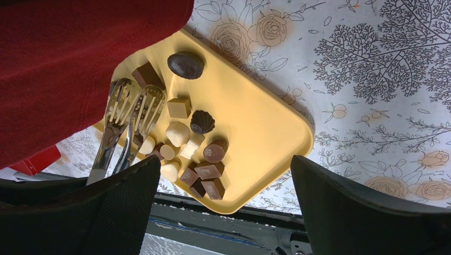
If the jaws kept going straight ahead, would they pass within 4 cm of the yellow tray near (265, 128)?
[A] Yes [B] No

B

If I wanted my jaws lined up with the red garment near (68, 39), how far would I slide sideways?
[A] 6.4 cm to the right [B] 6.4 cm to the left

B

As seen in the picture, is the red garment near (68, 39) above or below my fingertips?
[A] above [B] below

A

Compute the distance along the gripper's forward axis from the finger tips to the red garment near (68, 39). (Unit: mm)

5 mm

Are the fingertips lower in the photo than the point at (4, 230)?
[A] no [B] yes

A

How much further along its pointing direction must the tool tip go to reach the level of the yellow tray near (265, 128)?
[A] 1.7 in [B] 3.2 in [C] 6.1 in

B

